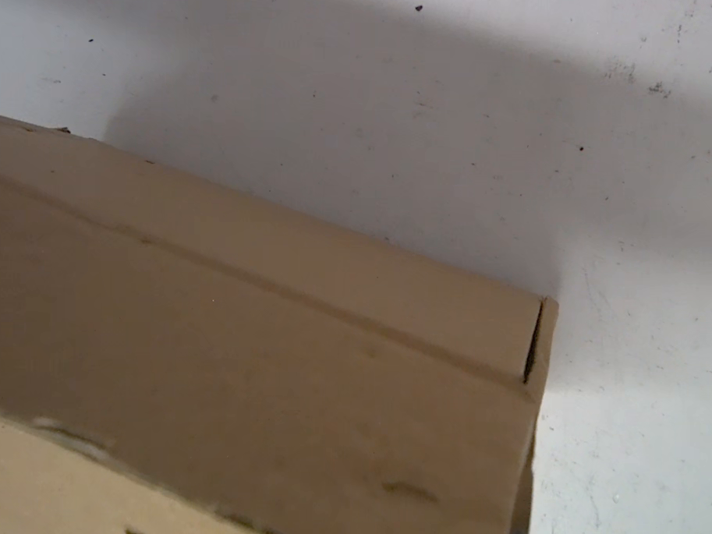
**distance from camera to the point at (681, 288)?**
240 mm or so.

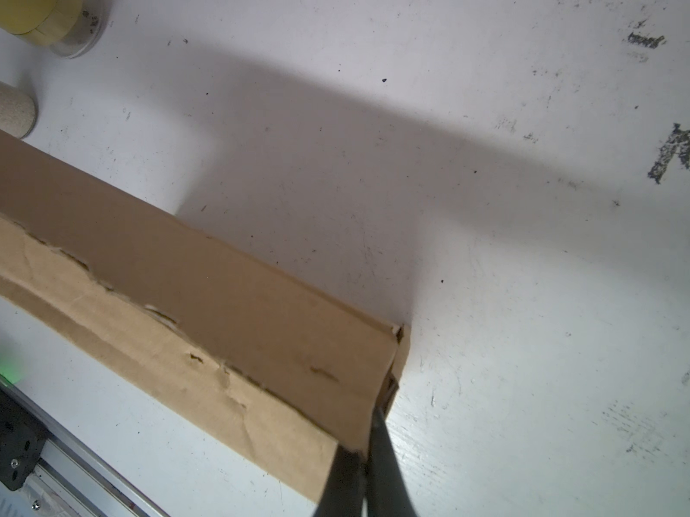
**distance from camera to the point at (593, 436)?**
217 mm or so.

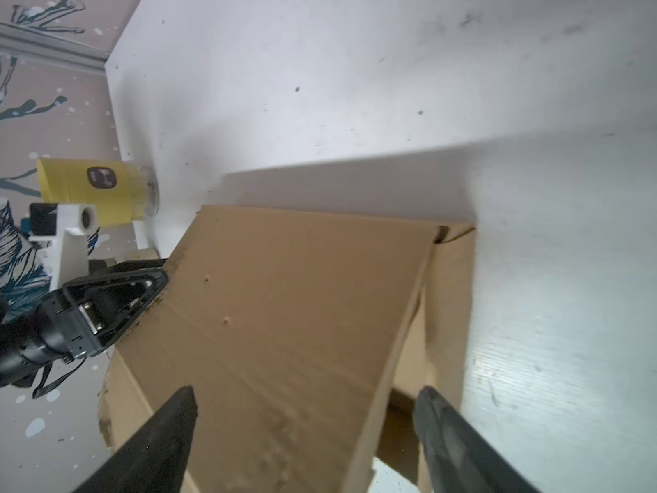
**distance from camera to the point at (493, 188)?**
181 mm or so.

